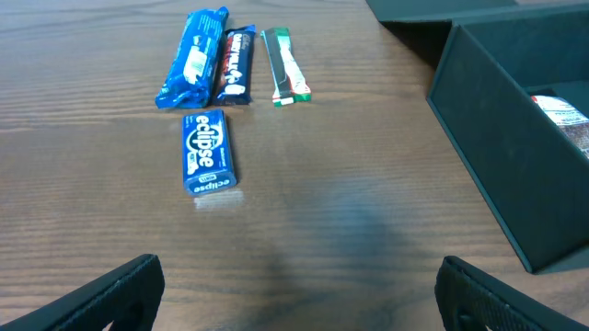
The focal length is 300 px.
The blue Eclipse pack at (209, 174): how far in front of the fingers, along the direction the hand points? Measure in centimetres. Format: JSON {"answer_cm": 13.6}
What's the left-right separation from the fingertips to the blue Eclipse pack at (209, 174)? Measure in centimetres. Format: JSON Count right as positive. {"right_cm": -6.8}
